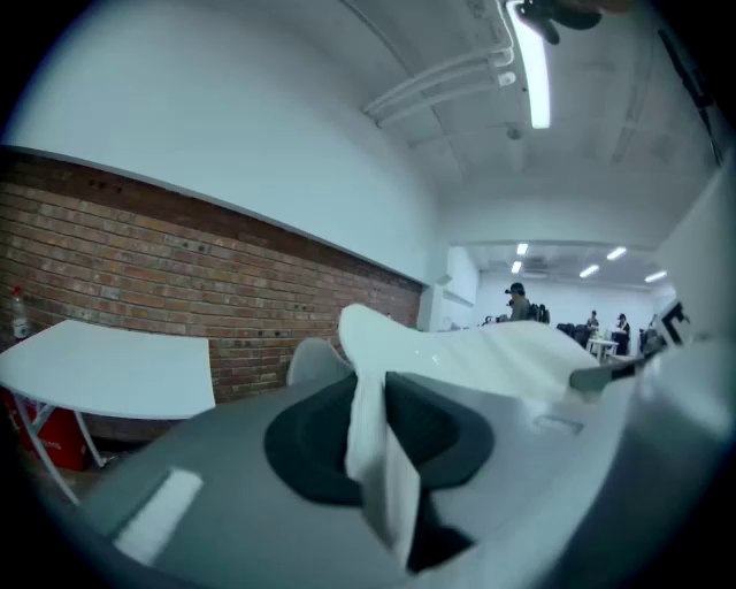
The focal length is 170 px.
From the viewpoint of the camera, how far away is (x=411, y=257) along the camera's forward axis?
1.961m

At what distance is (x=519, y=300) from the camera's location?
1771 millimetres

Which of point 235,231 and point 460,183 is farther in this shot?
point 460,183

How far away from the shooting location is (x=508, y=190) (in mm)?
1973

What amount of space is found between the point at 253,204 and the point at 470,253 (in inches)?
231.01

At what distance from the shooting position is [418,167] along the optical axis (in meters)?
2.002

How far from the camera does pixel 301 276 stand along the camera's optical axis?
110.5 cm

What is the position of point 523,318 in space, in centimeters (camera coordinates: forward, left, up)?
(168.5, -185.1, -32.9)

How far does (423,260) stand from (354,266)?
116.9 cm

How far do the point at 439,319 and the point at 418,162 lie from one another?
2388mm

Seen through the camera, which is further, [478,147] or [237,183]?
[478,147]

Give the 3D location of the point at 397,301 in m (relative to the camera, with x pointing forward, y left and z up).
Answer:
(2.065, -0.322, -0.133)

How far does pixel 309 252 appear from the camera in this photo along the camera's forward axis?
1.136 meters

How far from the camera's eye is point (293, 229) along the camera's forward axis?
3.053 ft

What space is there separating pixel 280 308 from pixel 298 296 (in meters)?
0.148

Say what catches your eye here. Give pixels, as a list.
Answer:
- cloth (372, 443)

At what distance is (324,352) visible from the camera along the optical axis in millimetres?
1063

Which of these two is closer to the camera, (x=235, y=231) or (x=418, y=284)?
(x=235, y=231)
